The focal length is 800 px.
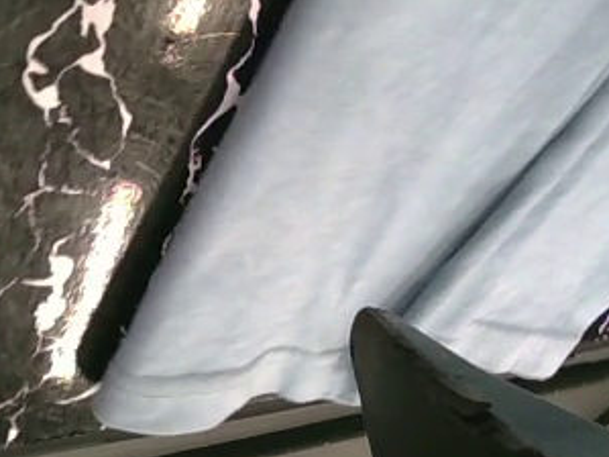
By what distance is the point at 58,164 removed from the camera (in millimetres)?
175

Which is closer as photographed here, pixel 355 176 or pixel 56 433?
pixel 355 176

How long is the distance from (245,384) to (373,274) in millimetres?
57

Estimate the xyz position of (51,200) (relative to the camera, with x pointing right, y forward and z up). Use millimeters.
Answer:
(-59, 181, 7)

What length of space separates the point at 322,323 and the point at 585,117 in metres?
0.105

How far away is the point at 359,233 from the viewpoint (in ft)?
0.802

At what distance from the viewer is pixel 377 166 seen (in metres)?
0.227

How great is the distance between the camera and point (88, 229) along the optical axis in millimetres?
195

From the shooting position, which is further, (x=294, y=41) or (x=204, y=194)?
(x=204, y=194)

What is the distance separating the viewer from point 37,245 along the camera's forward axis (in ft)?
0.619

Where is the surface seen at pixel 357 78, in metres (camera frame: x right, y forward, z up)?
(0.012, 0.200, 0.037)

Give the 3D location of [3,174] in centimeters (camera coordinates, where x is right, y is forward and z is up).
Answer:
(-6.7, 16.8, 1.2)

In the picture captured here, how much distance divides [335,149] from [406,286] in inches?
3.36

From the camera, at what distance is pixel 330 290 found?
258 mm

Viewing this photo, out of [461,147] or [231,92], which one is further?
[461,147]

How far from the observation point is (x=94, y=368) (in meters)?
0.237

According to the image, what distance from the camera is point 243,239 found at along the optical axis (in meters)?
0.221

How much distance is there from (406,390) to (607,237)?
23.5 centimetres

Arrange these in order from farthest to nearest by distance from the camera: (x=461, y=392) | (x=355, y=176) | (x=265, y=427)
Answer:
(x=265, y=427) > (x=355, y=176) > (x=461, y=392)

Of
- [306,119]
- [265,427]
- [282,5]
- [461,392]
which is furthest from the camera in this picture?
[265,427]

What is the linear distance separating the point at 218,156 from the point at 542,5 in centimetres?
9.4

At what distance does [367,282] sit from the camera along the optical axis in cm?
26.7

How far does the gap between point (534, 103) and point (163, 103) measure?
0.119 meters
